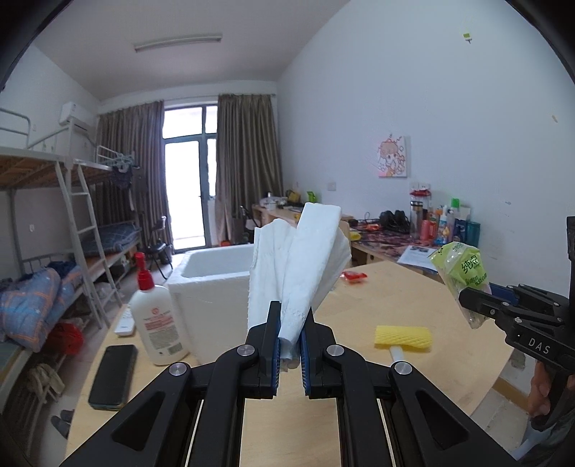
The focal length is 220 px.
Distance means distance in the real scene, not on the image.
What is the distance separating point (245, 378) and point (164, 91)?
437.9 centimetres

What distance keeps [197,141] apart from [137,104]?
4.681 ft

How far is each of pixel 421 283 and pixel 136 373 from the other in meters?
0.760

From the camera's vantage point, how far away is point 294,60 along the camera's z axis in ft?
8.100

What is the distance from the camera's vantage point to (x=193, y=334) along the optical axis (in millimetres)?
297

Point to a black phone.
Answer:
(113,377)

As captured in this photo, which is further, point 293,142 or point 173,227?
point 173,227

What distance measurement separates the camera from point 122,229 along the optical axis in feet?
8.694

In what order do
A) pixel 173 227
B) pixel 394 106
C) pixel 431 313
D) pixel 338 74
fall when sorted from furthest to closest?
pixel 173 227, pixel 338 74, pixel 394 106, pixel 431 313

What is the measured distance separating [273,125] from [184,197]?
2.002 metres

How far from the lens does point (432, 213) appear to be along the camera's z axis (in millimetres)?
1101

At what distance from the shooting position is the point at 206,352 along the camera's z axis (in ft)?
1.019

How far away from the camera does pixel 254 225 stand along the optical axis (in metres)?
3.146

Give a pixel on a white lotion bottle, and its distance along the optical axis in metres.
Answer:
(153, 320), 0.287 metres

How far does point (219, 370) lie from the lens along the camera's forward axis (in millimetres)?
66

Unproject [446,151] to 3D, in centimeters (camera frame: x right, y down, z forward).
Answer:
(92.8, -58.3, 96.8)

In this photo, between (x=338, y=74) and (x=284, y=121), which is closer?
(x=338, y=74)

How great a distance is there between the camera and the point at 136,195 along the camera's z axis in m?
2.742

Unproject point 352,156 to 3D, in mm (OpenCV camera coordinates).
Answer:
(575, -863, 1849)
